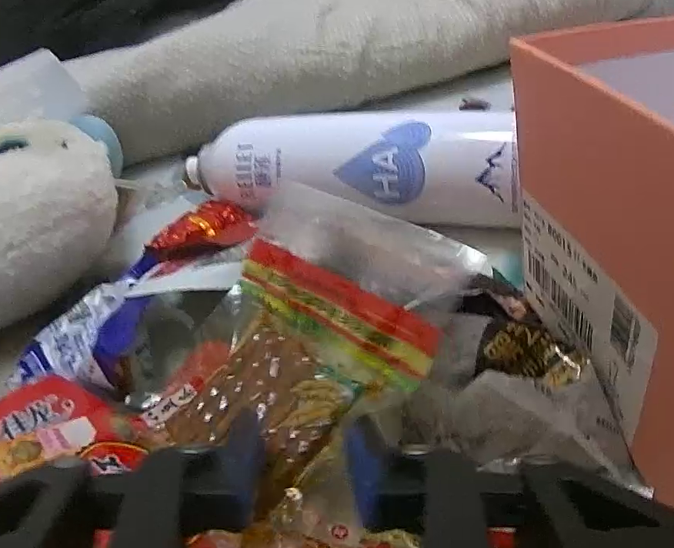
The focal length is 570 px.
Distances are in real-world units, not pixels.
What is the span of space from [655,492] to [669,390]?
0.143 feet

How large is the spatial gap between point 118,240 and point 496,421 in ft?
0.910

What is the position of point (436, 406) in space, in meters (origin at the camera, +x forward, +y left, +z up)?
(0.171, -0.031, -0.041)

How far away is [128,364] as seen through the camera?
21.3 cm

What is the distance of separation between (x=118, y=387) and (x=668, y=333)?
193 mm

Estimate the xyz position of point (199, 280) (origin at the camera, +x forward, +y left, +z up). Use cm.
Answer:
(23.1, 5.7, -0.3)

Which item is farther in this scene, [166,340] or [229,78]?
[229,78]

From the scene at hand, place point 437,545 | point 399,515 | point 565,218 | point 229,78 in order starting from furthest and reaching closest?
point 229,78, point 565,218, point 399,515, point 437,545

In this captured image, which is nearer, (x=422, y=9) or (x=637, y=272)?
(x=637, y=272)

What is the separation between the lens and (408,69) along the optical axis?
0.402 meters

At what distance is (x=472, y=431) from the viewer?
0.163m

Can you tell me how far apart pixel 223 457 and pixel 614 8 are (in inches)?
19.52

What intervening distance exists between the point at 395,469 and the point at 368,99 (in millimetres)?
359

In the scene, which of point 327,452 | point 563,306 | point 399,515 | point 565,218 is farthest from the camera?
point 563,306

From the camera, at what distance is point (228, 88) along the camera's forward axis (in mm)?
396

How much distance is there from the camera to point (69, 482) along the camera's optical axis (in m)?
0.077

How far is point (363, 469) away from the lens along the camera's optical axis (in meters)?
0.101

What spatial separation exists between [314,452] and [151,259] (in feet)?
0.623

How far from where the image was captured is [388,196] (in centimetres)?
27.9

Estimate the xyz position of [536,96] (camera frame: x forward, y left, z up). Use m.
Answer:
(0.175, -0.067, 0.059)

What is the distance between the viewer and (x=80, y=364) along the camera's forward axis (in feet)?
0.699

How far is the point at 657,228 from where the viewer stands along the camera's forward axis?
128mm

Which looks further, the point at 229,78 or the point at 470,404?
the point at 229,78
